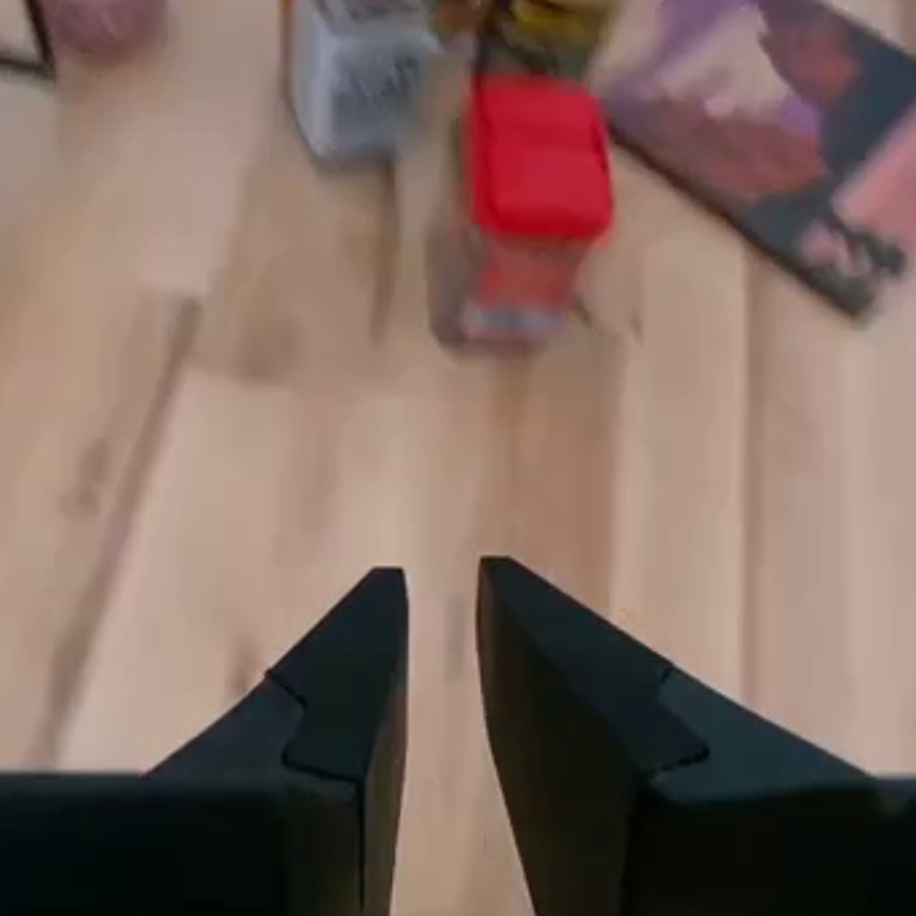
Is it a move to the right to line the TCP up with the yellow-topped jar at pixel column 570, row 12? yes
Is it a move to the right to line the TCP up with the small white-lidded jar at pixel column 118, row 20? no
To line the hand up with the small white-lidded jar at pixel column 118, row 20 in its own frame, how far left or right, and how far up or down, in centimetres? left by 11.6 centimetres / up by 10.7 centimetres
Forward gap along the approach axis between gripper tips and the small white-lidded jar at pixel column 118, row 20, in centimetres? 31.9 centimetres
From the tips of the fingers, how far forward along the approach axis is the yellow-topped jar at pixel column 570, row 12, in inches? 9.5 inches
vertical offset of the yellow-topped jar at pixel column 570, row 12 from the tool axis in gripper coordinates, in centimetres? up by 9.9 centimetres
